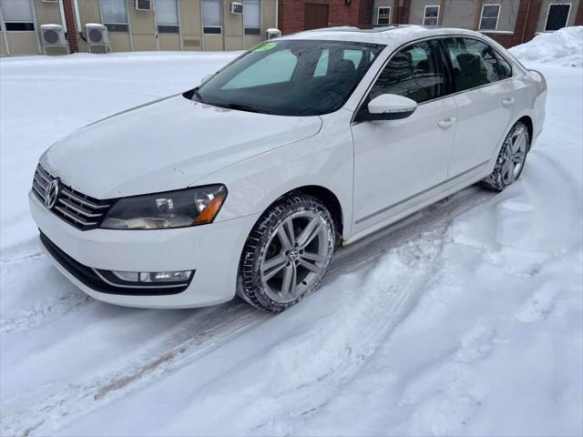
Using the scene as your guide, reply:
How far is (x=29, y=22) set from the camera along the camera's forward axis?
16.6 m

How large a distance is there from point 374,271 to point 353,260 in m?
0.24

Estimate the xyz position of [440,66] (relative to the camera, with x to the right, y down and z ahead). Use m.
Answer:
(1.15, -1.17, 3.61)

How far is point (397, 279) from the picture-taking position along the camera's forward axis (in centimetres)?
317

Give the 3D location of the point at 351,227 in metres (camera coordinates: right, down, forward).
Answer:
(0.40, 0.06, 3.12)

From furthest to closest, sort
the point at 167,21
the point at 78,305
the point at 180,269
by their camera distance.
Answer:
1. the point at 167,21
2. the point at 78,305
3. the point at 180,269

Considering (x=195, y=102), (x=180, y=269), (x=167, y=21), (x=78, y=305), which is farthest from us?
(x=167, y=21)

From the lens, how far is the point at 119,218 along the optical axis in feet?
7.64

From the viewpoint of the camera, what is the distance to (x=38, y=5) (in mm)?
16531

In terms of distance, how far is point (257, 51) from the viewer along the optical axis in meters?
4.07

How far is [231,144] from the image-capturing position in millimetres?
2617

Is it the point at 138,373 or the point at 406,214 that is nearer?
the point at 138,373

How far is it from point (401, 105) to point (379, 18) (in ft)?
82.4

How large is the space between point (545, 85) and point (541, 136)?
1.55 metres

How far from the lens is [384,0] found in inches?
981

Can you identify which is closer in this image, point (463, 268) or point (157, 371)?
point (157, 371)

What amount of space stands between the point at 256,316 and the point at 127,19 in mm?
18520

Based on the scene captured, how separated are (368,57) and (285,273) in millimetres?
1600

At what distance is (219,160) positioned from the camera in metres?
2.48

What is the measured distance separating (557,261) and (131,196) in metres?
2.89

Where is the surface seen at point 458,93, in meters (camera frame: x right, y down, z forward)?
(1.32, -0.99, 3.70)

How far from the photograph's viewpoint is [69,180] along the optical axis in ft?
8.40

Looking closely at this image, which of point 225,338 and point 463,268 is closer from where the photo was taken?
point 225,338
